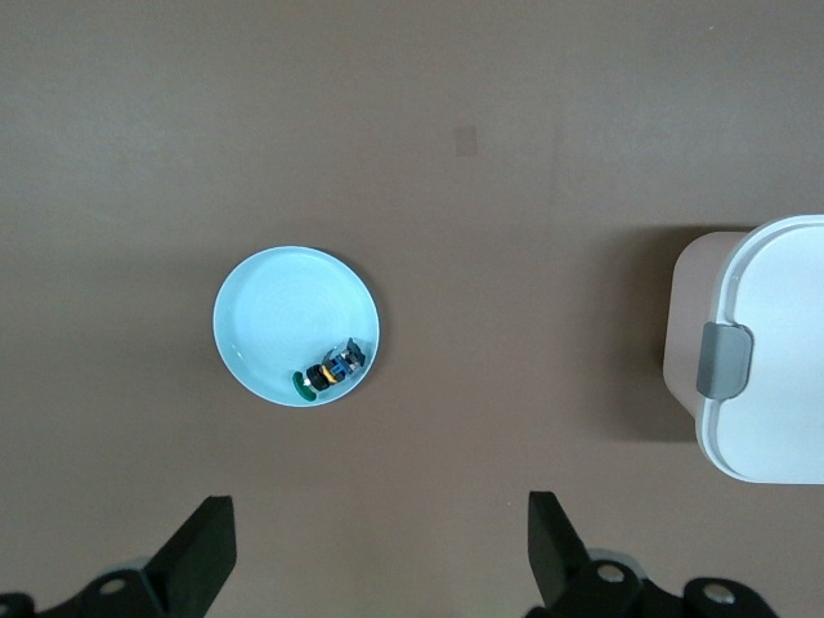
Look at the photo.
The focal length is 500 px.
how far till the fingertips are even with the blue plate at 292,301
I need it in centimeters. 40.2cm.
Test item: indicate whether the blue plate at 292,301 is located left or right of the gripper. Left.
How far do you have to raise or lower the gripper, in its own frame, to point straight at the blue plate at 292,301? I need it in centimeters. 4.1cm up.
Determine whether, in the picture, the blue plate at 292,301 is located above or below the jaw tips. Above.
